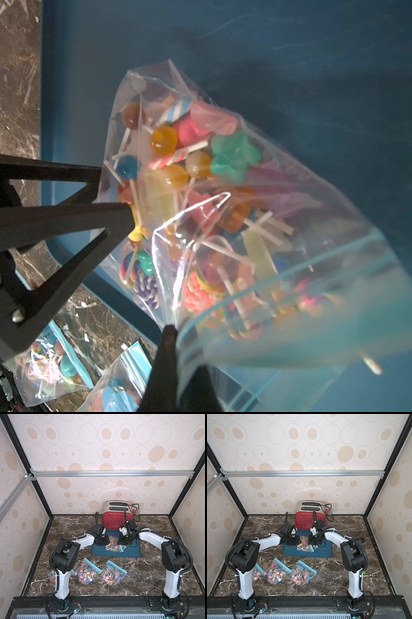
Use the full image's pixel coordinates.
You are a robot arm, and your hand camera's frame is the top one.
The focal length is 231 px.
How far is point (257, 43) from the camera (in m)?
0.11
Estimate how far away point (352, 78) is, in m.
0.10
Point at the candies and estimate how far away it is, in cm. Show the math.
Position in the image: (192, 167)
Endpoints: (185, 164), (210, 164)
Span in the image = 210 - 185 = 25 px
Physical span ~ 1.2 cm
Depth = focal length * physical span / span in the image = 231 * 1.2 / 25 = 11.1 cm
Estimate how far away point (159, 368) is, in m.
0.07
